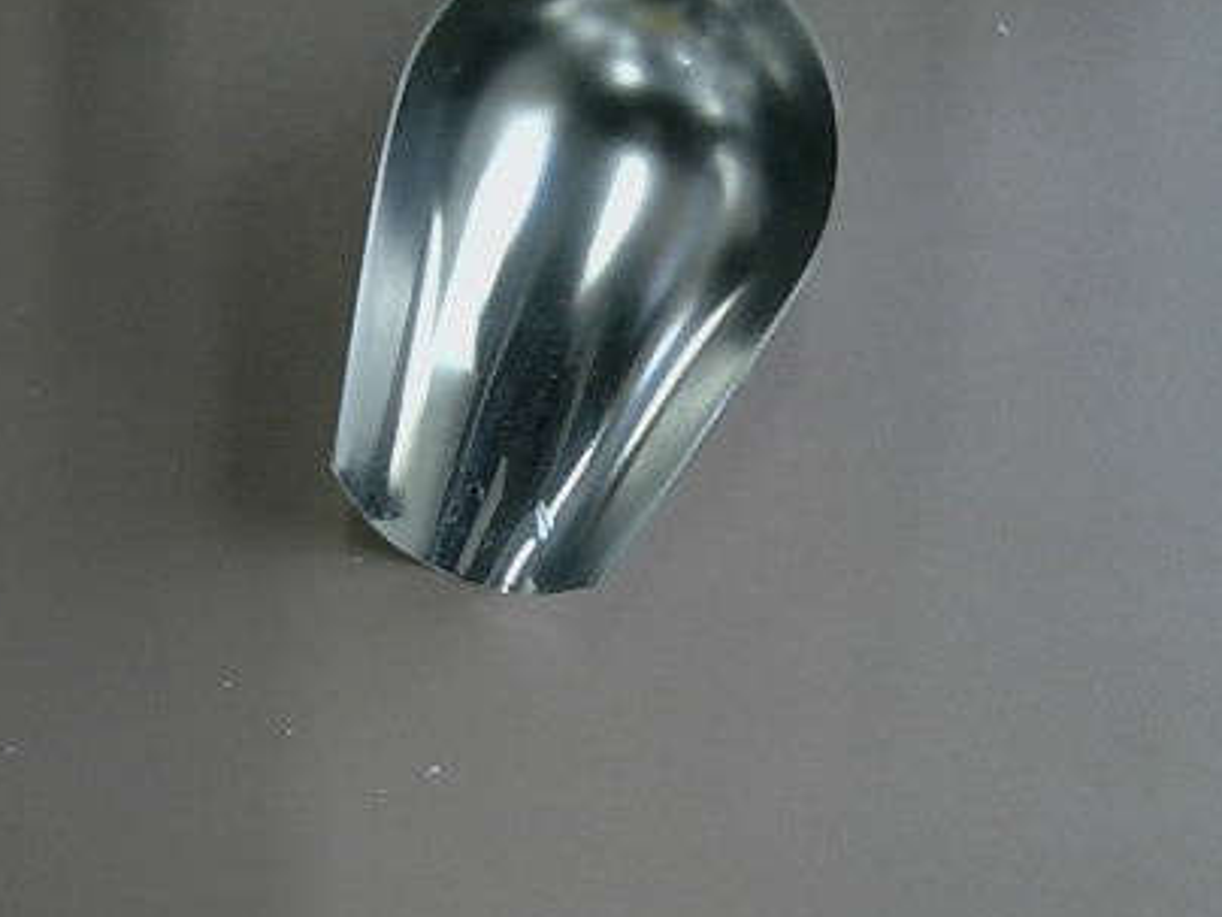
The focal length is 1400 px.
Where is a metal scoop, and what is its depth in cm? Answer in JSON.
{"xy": [612, 131], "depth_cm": 31.0}
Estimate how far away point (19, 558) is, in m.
0.334
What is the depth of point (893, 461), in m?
0.341
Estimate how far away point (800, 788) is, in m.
0.342
